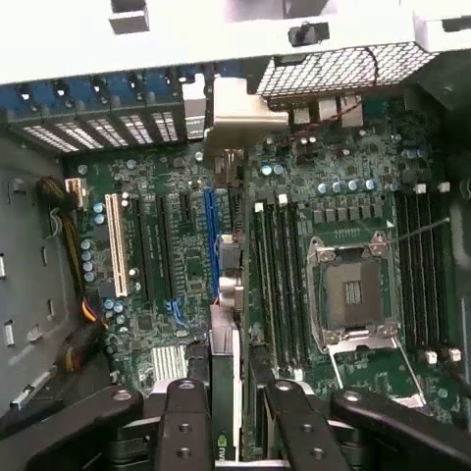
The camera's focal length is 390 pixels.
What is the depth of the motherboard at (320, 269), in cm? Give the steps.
Actual size ≈ 32.0 cm
Opposite edges: (85, 288), (451, 259)
Apparent size = √((451 − 85)² + (288 − 259)²) = 367 px
Distance from the camera = focal length × actual size ÷ apparent size = 390 × 32.0 ÷ 367 = 34.0 cm
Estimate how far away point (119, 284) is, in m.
0.320
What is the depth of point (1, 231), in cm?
22.0
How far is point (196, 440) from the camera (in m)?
0.078
